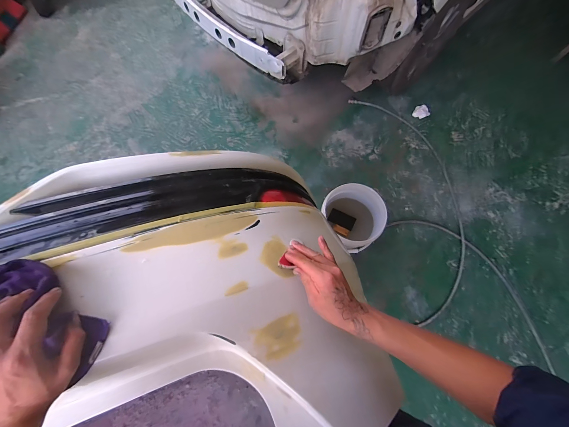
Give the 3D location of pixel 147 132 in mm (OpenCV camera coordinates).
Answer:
(-918, -544, 1651)

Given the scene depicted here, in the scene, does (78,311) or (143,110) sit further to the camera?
(143,110)

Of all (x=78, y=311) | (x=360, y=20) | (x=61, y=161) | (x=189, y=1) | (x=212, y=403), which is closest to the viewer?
(x=78, y=311)

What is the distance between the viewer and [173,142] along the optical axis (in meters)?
1.628

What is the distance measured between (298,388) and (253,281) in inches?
7.90

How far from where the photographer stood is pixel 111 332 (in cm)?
33.8

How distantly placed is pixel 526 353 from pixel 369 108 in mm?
1602

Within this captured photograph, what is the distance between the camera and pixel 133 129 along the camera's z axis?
1.656 meters

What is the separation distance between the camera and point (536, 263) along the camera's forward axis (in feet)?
4.276

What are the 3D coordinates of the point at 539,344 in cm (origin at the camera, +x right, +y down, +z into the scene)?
(124.3, 64.1, 119.7)

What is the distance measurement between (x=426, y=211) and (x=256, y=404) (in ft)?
4.503

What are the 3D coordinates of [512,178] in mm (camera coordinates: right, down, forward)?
(1330, -202, 1436)

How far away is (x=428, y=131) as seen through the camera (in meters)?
1.590

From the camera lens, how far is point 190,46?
1882 mm

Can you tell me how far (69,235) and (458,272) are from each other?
5.264 ft

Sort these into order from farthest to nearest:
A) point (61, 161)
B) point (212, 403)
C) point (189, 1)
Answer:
point (61, 161) → point (189, 1) → point (212, 403)

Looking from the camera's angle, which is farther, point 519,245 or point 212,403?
point 519,245

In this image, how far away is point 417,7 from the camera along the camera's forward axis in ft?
3.376

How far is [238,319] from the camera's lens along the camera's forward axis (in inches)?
15.51

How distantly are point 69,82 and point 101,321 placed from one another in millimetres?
2280

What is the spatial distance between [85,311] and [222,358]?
220 mm

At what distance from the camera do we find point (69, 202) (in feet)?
1.364
